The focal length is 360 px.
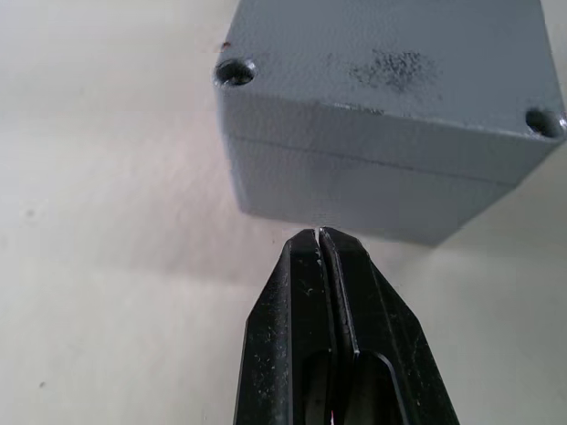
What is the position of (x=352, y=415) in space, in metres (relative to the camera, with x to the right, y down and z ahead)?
(0.012, 0.035, 0.061)

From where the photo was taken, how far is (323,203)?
105 millimetres

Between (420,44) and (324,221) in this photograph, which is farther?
(324,221)

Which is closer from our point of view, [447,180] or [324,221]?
[447,180]

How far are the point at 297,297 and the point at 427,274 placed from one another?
0.218 feet

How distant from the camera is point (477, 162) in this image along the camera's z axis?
78mm

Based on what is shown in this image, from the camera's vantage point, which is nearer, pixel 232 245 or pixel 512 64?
pixel 512 64

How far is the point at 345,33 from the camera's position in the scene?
0.081m

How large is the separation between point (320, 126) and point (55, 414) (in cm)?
10.2

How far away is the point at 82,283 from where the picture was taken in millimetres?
111

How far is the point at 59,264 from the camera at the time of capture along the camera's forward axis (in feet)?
0.370

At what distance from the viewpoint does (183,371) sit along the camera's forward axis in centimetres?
10.1

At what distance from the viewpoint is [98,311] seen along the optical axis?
10.7 centimetres

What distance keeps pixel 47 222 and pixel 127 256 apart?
31mm

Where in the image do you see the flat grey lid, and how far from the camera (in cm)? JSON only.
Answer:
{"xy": [392, 68], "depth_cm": 7.6}

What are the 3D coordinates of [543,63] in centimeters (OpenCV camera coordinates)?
(5.8, -3.3, 7.9)

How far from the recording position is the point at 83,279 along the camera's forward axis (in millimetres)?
111
